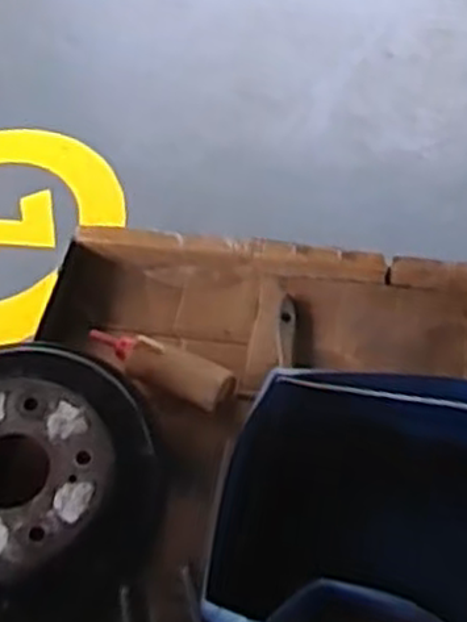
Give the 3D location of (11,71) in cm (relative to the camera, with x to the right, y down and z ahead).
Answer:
(-61.3, -66.1, 240.5)

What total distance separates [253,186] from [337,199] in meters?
0.213

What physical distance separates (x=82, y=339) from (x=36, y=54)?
5.631 ft

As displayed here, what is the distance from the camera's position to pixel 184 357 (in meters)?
0.871

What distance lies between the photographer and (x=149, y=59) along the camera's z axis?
2.351 metres

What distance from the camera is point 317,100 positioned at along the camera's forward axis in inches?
85.49

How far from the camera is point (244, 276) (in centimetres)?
95.6

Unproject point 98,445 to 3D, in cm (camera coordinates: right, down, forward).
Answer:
(-11.6, 11.3, 80.8)

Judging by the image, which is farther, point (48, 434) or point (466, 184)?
point (466, 184)

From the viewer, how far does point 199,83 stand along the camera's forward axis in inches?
90.11

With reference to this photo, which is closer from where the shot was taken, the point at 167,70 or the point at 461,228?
the point at 461,228

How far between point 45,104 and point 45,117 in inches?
1.47

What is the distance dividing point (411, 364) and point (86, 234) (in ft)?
1.204

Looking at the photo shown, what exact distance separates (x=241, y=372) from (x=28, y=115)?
1.651 metres

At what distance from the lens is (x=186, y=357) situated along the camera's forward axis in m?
0.872

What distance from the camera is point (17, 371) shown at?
83.5cm

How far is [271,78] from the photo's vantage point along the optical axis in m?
2.235

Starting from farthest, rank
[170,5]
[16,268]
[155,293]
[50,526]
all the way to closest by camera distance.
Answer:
[170,5] > [16,268] > [155,293] > [50,526]

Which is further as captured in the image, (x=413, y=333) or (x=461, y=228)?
(x=461, y=228)

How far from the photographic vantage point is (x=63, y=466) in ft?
2.615

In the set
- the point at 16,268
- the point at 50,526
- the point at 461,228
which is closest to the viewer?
the point at 50,526

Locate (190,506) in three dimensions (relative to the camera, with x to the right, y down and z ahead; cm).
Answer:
(-3.7, 17.5, 84.5)

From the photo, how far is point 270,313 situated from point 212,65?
154.3 centimetres
